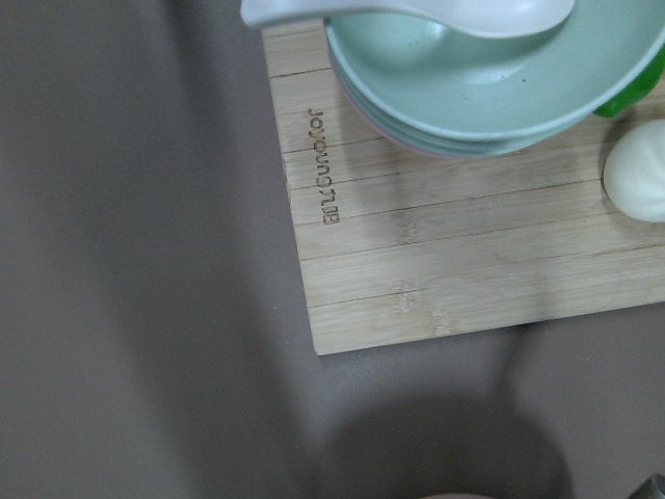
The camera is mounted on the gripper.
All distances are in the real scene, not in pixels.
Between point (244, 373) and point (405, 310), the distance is 11.9 centimetres.
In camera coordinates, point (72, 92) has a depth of 30.2 centimetres.
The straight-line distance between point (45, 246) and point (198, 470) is 18.6 centimetres.
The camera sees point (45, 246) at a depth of 31.6 centimetres.
